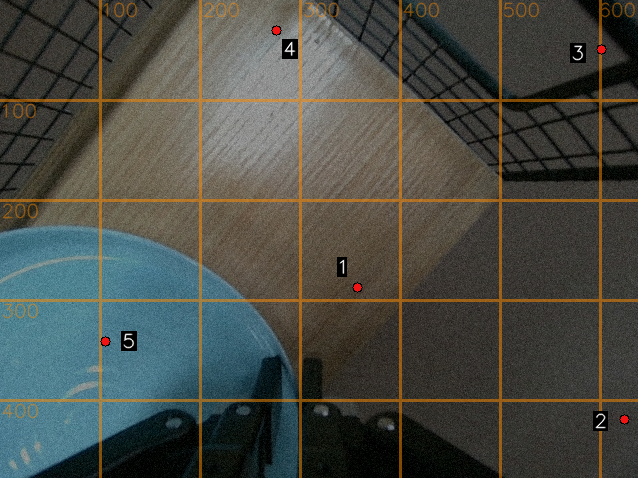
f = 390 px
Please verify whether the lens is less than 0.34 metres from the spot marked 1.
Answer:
Yes.
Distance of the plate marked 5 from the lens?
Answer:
0.163 metres.
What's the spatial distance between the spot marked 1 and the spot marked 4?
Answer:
0.109 metres.
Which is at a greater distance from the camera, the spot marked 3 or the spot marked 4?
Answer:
The spot marked 3.
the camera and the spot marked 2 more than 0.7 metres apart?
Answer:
No.
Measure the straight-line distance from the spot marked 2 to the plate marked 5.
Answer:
0.450 metres.
